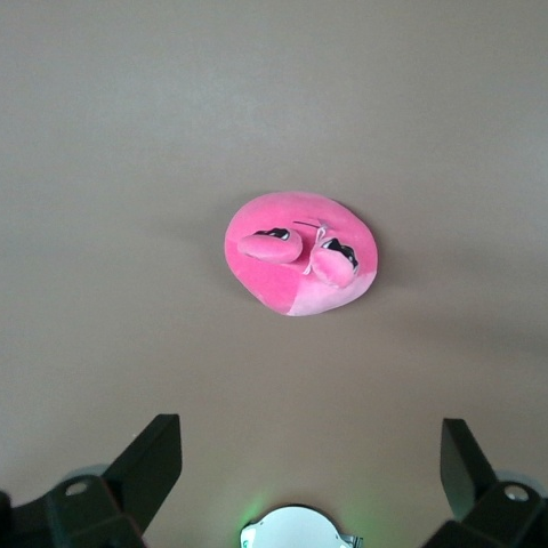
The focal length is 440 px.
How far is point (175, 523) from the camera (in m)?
0.719
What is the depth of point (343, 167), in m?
0.576
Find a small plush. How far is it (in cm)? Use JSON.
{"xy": [298, 250], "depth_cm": 43.1}
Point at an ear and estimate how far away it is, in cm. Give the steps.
Location: (275, 246)
Edges: (238, 246), (301, 246)
Size in the image = 301 - 238 = 63 px
Physical size ≈ 6.2 cm
Depth = focal length × physical size / size in the image = 440 × 6.2 / 63 = 43.3 cm
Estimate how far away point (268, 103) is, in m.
0.565
